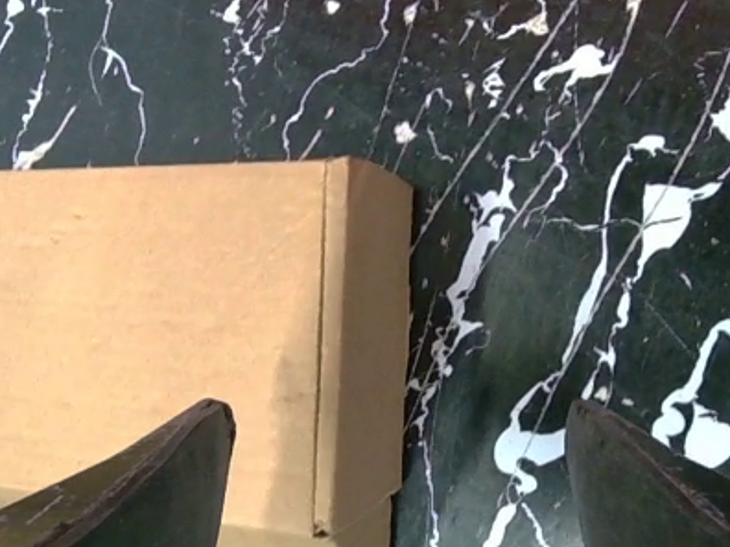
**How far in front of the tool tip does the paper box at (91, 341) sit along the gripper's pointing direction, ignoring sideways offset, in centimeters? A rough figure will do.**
around 4 cm

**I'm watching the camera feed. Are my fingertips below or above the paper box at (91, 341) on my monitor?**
below

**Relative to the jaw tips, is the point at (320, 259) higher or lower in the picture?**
higher

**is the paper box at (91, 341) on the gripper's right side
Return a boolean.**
false

